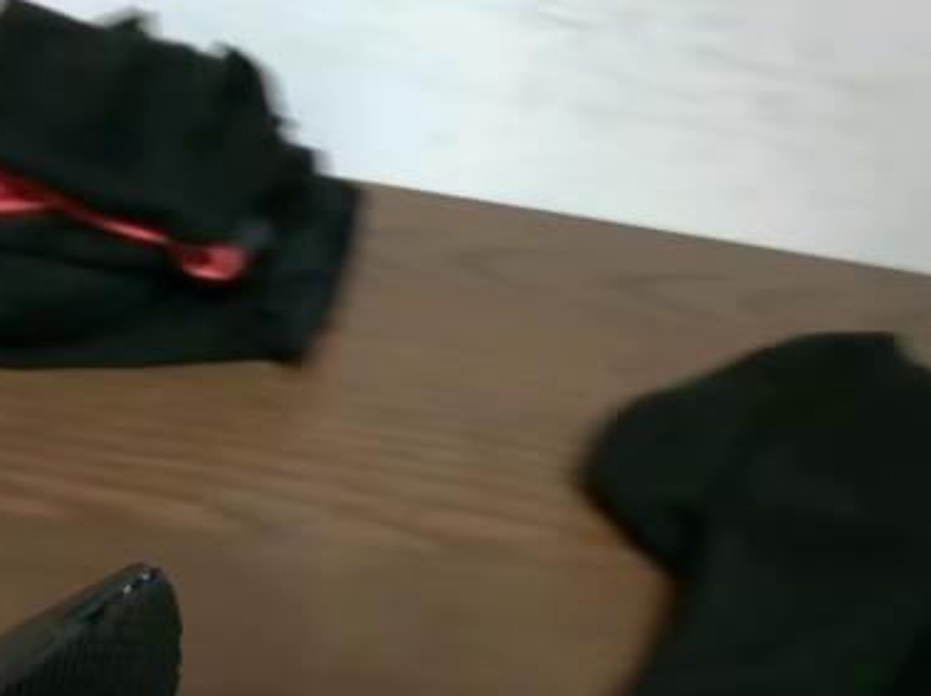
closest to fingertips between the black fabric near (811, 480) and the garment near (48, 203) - The black fabric
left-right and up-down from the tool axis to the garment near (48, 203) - Left: 0.209 m / down: 0.031 m
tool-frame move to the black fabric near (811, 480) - Right: 0.113 m / down: 0.137 m / forward: 0.203 m
